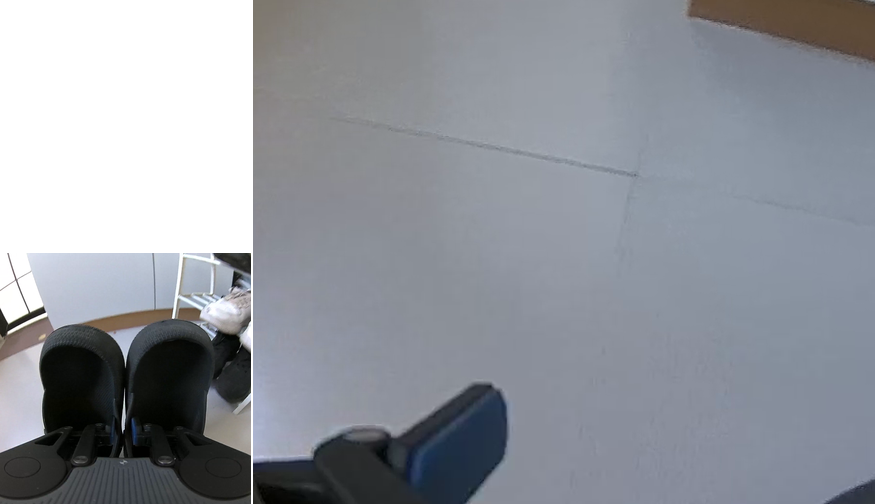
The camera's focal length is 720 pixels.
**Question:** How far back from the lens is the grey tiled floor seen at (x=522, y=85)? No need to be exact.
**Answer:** 69 cm

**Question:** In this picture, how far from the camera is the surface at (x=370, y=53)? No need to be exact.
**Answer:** 71 cm

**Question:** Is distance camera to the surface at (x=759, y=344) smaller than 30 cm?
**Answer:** Nope

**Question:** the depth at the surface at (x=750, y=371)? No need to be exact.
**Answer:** 55 cm

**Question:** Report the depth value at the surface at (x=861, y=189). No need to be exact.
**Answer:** 63 cm

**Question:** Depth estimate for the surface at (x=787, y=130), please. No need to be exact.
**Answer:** 67 cm

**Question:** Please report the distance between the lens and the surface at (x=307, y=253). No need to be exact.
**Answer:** 60 cm

